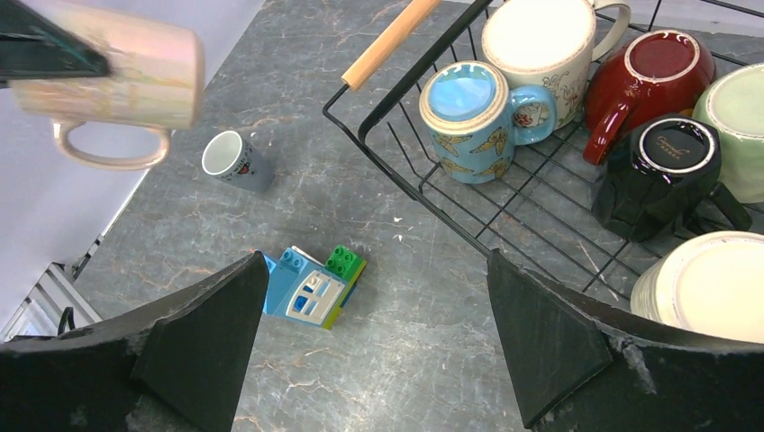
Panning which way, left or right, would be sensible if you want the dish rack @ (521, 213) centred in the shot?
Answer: right
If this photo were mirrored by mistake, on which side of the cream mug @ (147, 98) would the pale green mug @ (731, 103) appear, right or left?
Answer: left
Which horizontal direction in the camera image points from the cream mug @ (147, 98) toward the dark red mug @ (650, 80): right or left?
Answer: right
